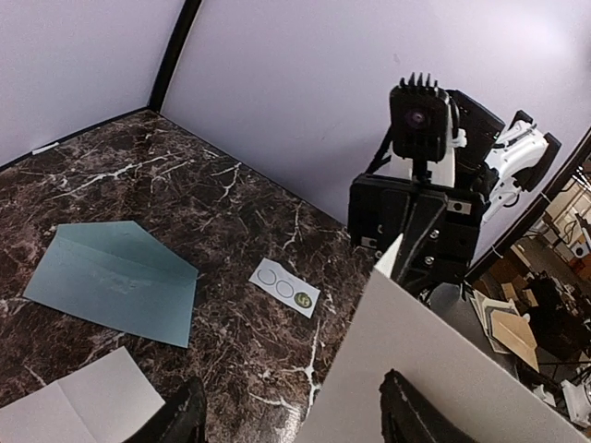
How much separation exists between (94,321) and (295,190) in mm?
604

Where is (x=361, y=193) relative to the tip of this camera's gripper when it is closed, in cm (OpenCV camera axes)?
(5.1, -7.5, 13.3)

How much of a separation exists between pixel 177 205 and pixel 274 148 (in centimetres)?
33.7

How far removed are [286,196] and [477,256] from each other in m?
0.554

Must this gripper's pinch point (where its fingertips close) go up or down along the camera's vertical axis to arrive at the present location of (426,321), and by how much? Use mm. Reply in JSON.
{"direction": "up", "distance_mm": 23}

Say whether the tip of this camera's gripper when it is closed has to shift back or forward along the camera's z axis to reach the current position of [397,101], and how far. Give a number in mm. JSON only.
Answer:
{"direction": "forward", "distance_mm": 77}

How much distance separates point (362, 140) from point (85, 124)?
63.8cm

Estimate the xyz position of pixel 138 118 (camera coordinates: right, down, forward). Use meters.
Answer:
(-0.362, -0.252, 0.682)

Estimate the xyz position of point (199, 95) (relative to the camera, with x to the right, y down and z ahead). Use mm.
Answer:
(-236, -339, 777)

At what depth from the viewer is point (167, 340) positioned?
13.77 inches

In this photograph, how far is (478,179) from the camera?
0.277 metres

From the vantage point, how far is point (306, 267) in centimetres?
57.7

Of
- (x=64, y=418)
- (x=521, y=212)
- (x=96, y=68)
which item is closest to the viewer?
(x=64, y=418)

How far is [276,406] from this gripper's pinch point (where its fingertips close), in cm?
31.2

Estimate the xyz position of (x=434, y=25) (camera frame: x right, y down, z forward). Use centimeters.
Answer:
(31.7, -42.6, 54.1)

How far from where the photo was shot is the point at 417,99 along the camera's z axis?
0.533 feet

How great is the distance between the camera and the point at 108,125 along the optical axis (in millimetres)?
606

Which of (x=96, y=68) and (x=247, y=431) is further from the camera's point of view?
(x=96, y=68)

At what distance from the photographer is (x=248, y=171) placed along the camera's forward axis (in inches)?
28.89

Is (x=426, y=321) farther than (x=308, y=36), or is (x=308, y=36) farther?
(x=308, y=36)

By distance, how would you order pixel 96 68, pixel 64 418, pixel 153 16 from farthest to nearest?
pixel 153 16 > pixel 96 68 > pixel 64 418

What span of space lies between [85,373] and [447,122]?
397 mm

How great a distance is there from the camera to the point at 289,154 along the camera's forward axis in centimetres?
78.5

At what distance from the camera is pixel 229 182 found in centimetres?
66.5

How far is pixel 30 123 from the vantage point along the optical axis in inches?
16.61

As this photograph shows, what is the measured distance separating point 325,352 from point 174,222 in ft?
1.044

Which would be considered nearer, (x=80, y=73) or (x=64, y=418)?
(x=64, y=418)
